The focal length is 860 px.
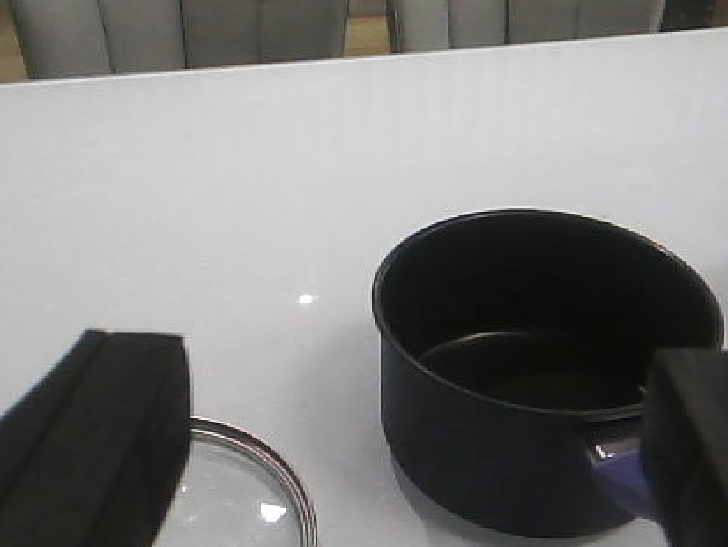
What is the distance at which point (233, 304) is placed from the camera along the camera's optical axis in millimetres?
568

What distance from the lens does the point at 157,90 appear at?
86.6 cm

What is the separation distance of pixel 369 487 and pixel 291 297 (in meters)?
0.168

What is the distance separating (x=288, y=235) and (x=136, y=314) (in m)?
0.129

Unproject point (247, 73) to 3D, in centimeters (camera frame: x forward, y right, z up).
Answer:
(90.9, -12.3, 21.1)

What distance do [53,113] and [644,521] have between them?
0.635m

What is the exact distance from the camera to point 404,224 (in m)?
0.651

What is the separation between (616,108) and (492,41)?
62.8cm

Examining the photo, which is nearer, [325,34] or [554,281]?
[554,281]

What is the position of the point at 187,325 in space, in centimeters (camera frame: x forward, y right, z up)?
(55.2, -10.9, -3.2)

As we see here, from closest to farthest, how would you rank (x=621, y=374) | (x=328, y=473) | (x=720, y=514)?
(x=720, y=514) < (x=328, y=473) < (x=621, y=374)

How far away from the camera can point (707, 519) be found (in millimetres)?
90

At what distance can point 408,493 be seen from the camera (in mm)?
438

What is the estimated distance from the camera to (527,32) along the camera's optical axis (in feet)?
4.656

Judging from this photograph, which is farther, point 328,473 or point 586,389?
point 586,389

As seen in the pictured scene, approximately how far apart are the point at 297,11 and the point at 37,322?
0.854m

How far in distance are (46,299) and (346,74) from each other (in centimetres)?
43.8

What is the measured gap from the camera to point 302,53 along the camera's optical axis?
1.314m

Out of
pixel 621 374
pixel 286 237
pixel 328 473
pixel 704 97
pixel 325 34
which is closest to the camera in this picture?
pixel 328 473

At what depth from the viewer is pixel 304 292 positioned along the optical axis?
0.578 m

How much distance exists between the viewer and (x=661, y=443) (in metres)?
0.105

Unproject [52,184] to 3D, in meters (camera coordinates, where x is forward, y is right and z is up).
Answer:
(0.704, -0.247, 0.072)

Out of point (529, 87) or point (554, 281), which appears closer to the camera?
point (554, 281)
